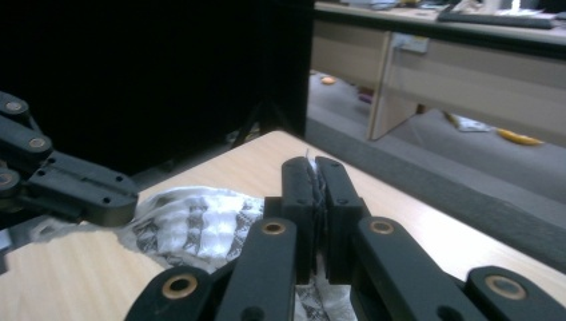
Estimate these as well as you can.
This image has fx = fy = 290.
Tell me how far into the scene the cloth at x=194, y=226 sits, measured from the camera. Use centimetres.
11.7 centimetres
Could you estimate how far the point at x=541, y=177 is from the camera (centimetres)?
151.7 centimetres
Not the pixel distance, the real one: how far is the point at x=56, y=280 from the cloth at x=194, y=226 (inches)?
15.7 inches
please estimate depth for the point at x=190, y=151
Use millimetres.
1449 millimetres
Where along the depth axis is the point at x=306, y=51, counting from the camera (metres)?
1.338 metres
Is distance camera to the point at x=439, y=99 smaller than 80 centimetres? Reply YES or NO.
NO
